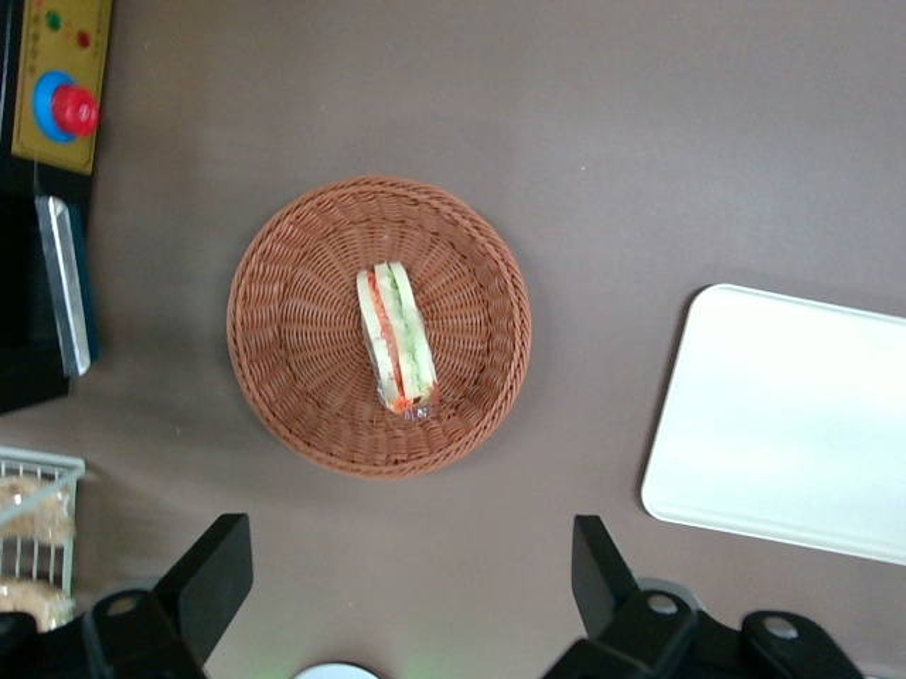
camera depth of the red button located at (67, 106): 49 centimetres
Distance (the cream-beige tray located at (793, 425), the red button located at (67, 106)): 78 centimetres
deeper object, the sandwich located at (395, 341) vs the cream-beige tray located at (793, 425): the cream-beige tray
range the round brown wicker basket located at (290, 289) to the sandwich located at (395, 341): 15 centimetres
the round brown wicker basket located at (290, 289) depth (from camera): 57 centimetres
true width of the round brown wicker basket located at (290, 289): 29 centimetres
